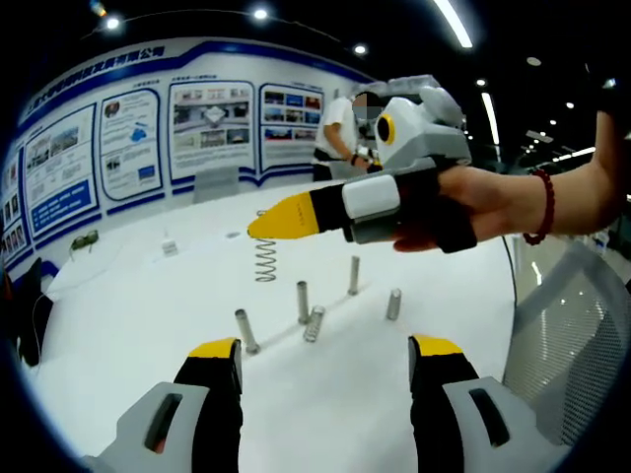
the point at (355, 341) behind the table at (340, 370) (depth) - 3.5 cm.
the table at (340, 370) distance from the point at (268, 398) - 7.7 cm.
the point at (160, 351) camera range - 17.3 cm.
